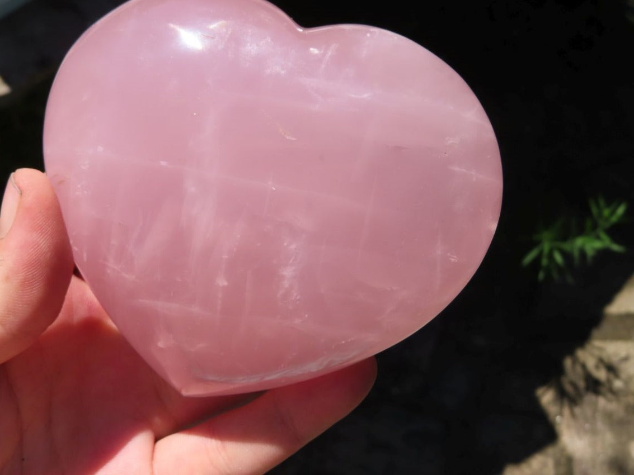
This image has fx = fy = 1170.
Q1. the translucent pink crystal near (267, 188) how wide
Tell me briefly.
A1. Roughly 110 millimeters.

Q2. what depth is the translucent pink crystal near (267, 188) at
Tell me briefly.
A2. Close to 277 millimeters.

